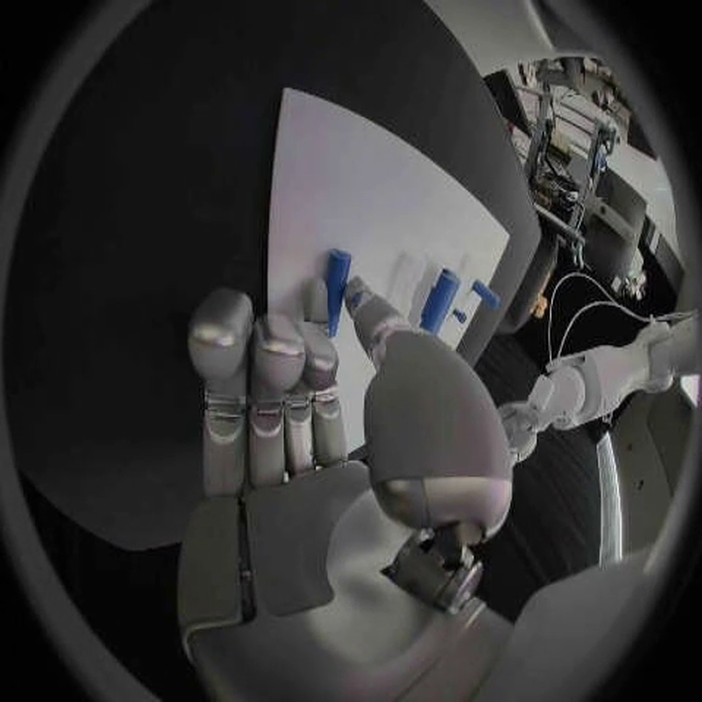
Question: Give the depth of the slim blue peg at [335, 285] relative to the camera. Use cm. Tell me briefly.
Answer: The estimated depth of the slim blue peg at [335, 285] from the camera is 12 cm.

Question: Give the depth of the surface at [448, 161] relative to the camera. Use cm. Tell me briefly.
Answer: The estimated depth of the surface at [448, 161] from the camera is 12 cm.

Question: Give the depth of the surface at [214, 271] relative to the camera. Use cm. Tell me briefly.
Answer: The estimated depth of the surface at [214, 271] from the camera is 9 cm.

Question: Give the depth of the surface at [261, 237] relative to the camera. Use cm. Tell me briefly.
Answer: The estimated depth of the surface at [261, 237] from the camera is 10 cm.

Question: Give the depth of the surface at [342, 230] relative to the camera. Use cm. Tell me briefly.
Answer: The estimated depth of the surface at [342, 230] from the camera is 12 cm.

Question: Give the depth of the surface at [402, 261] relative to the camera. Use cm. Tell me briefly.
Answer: The estimated depth of the surface at [402, 261] from the camera is 16 cm.

